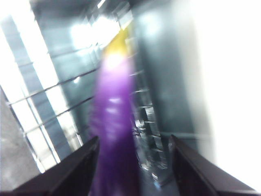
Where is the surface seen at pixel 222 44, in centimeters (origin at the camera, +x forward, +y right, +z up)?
(15.0, 7.1, 4.3)

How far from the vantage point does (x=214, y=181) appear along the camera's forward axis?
0.07m

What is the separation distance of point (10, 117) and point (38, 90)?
0.132ft

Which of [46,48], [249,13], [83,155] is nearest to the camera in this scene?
[83,155]

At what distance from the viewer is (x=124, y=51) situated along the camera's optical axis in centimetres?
15.3

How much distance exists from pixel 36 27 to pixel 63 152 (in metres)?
0.13

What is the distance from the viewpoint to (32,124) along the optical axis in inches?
8.15

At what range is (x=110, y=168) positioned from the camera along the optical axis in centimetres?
14.1

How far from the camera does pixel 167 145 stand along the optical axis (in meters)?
0.25

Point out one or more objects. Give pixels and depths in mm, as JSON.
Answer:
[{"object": "eggplant", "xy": [114, 135], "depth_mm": 144}]

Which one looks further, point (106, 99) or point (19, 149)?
point (19, 149)

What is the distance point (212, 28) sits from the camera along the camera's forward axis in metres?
0.15

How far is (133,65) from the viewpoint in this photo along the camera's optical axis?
227mm

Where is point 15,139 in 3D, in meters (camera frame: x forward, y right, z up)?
(0.194, -0.123, -0.044)

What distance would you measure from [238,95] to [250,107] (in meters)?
0.01

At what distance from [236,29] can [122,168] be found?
0.14m

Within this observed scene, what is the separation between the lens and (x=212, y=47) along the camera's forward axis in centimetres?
15.4

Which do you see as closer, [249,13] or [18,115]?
[249,13]
